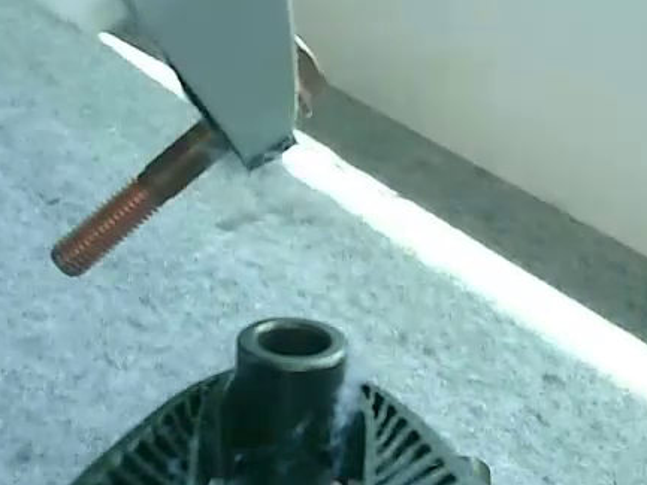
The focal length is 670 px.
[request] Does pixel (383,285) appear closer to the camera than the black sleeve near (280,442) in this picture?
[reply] No
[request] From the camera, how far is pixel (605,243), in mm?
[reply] 462 mm
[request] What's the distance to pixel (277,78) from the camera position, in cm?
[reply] 12.2 cm
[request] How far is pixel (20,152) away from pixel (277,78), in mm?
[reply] 326 mm
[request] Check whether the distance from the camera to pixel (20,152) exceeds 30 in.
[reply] No
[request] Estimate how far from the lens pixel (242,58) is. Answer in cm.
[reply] 11.2 cm
